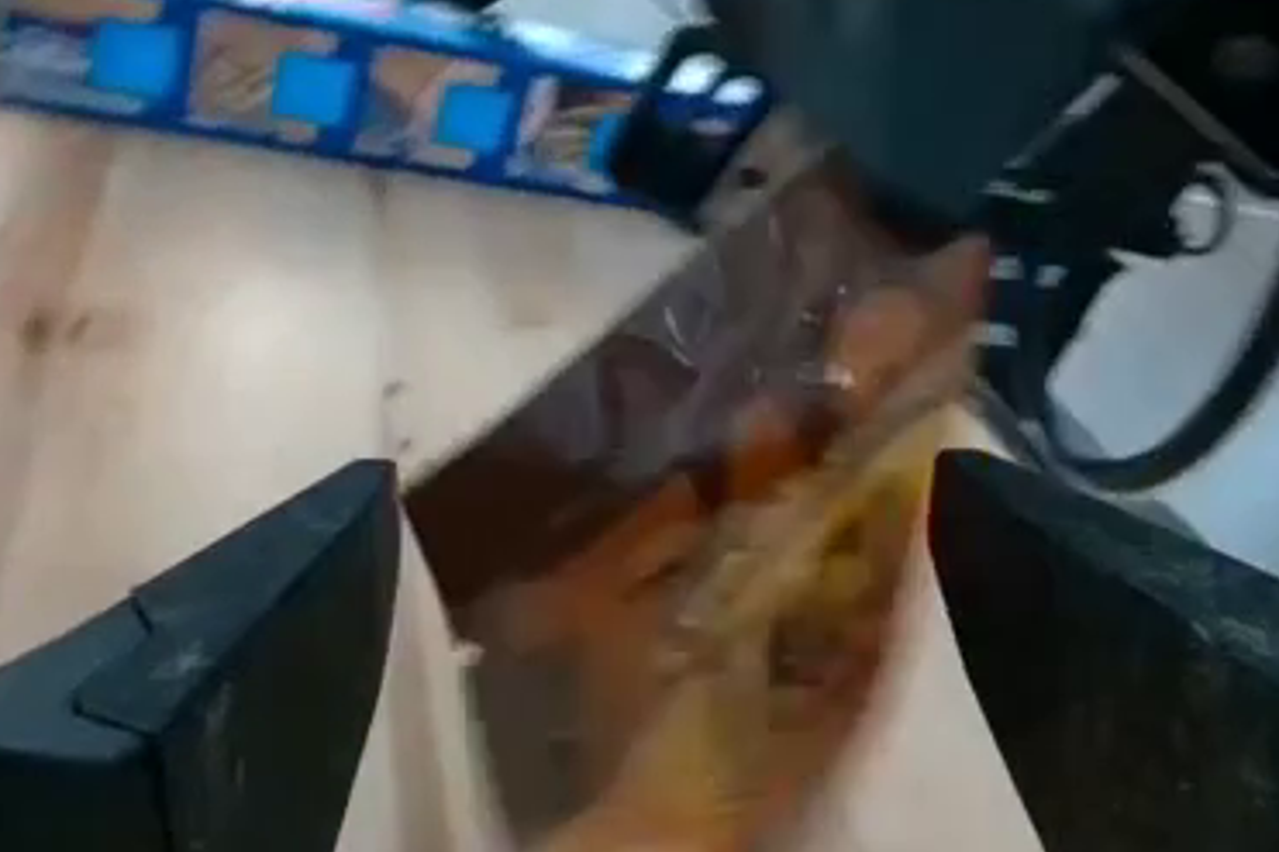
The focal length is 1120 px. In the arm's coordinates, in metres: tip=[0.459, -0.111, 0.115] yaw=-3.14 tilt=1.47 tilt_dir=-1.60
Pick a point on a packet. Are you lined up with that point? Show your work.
Packet: at (756, 501)
Where the gripper would land, going straight down: (616, 597)
Error right in the picture ≈ 0.012 m
Error up in the picture ≈ 0.005 m
Picture right, in the arm's axes = (cos(yaw), sin(yaw)) = (cos(-3.14), sin(-3.14)) = (-1.000, -0.002)
Picture up, in the arm's axes = (-sin(yaw), cos(yaw)) = (0.002, -1.000)
Move = error right · picture right + error up · picture up = 0.012 · (-1.000, -0.002) + 0.005 · (0.002, -1.000) = (-0.012, -0.005) m
New position = tip + move = (0.459, -0.111) + (-0.012, -0.005) = (0.447, -0.116) m
Length of the move = √((-0.012)² + (-0.005)²) = 0.013 m
Lined up (within 0.02 m)? 0.013 < 0.02, so yes
